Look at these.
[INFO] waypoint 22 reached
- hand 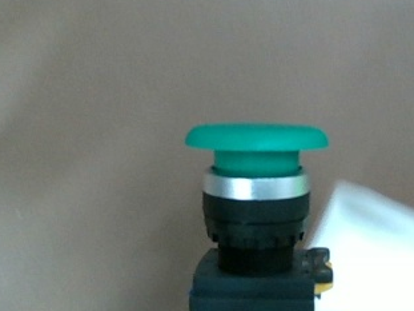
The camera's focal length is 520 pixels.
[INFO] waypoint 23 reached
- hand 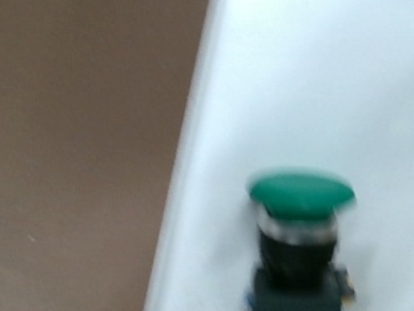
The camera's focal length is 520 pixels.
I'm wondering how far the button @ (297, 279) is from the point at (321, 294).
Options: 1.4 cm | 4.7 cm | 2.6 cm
1.4 cm
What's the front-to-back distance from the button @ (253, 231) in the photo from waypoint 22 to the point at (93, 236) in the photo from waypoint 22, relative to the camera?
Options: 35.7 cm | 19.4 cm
19.4 cm
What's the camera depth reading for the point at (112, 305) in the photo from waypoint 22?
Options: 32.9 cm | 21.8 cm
32.9 cm
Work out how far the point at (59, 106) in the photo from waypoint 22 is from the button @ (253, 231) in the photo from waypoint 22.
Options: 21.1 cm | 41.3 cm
21.1 cm
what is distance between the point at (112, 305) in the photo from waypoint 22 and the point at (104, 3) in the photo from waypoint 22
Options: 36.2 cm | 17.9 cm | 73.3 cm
17.9 cm
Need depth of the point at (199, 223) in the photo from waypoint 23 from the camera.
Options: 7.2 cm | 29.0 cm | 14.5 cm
29.0 cm
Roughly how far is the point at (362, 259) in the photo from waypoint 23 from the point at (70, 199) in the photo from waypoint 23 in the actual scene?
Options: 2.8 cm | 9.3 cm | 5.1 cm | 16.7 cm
16.7 cm
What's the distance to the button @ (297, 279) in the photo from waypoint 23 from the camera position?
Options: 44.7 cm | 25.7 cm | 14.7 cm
25.7 cm
